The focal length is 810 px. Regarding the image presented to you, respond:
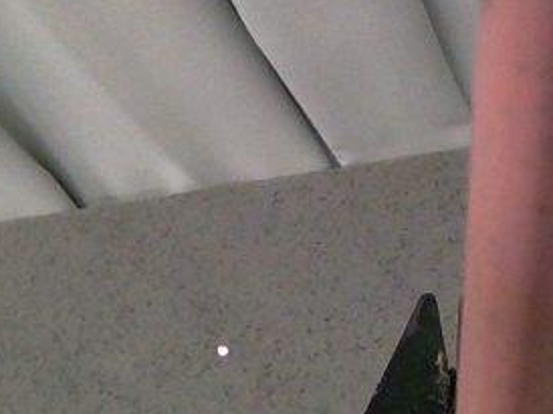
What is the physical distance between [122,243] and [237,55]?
0.510ft

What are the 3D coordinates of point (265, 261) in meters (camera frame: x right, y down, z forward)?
(-0.005, 0.028, 0.434)

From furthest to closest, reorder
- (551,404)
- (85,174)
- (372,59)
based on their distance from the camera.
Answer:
(85,174), (372,59), (551,404)

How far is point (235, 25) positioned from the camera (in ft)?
1.24

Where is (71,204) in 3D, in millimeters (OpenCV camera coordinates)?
(-132, -3, 543)

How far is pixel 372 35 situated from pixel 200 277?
6.65 inches

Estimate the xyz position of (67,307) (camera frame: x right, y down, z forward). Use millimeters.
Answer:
(-118, 57, 481)

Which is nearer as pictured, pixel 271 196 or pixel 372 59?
pixel 372 59

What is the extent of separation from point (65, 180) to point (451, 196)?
266mm

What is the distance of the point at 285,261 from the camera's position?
42.7 centimetres

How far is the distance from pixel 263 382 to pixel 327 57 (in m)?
0.16

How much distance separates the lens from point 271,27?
0.35 metres

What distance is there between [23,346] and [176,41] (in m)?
0.20

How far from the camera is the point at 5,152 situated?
51.2 cm

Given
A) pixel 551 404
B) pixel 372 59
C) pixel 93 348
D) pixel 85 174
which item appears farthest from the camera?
pixel 85 174

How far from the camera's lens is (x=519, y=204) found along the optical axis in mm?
49

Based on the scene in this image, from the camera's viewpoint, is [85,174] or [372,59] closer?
[372,59]

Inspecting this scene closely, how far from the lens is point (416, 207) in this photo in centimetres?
40.9

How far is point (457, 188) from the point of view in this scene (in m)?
0.40

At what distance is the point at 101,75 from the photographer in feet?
1.39

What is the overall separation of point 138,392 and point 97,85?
0.16 meters

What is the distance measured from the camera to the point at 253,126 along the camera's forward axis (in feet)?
1.43

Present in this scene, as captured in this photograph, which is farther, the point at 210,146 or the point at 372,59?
the point at 210,146
